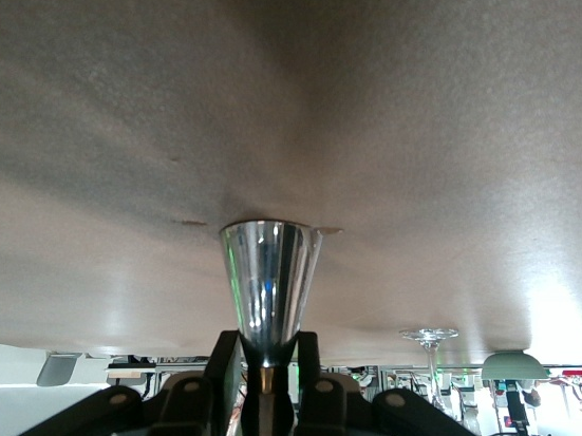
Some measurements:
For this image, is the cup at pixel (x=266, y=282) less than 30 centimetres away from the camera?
yes
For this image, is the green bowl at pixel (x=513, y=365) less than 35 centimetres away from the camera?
no
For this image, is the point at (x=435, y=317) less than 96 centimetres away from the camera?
yes
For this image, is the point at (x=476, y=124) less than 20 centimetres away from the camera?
yes
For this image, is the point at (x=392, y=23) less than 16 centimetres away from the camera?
yes
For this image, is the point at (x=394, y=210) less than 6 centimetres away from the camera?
no
